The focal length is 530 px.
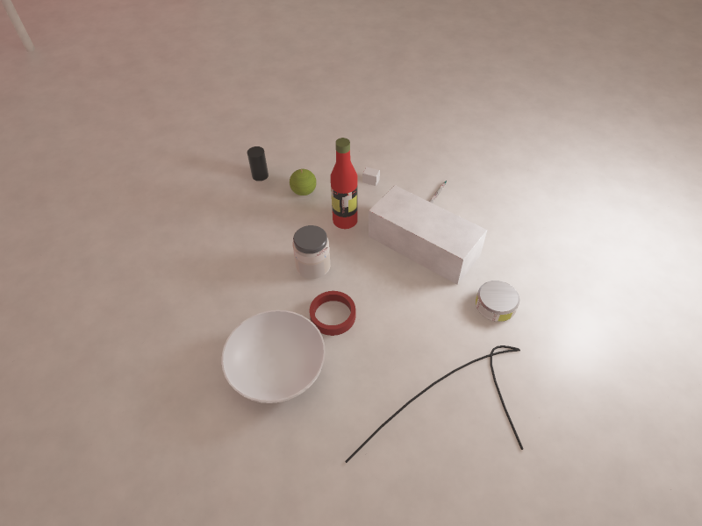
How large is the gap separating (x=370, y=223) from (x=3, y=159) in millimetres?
1028

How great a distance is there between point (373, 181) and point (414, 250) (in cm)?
26.2

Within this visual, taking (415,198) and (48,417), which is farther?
(415,198)

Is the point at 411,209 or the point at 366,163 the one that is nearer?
the point at 411,209

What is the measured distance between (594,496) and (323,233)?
0.682m

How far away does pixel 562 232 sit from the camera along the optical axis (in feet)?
4.064

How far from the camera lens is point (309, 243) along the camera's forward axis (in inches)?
43.18

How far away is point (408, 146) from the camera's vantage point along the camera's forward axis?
1443 millimetres

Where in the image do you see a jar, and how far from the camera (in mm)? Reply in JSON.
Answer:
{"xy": [311, 252], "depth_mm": 1091}

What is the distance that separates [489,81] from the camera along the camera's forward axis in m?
1.632

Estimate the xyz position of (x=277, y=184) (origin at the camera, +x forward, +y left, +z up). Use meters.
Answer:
(1.356, 0.187, 0.200)

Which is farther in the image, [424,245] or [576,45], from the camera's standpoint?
[576,45]

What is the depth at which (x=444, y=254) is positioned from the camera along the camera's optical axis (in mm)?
1108

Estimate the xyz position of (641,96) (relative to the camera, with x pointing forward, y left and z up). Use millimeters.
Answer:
(1572, -860, 491)

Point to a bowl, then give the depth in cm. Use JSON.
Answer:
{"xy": [273, 356], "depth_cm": 104.1}

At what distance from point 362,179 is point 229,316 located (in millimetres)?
492

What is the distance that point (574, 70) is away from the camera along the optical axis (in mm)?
1665

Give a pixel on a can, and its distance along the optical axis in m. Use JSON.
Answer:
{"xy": [497, 301], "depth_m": 1.078}

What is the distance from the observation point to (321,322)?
3.588ft

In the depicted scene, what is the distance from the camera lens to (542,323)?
3.559 feet
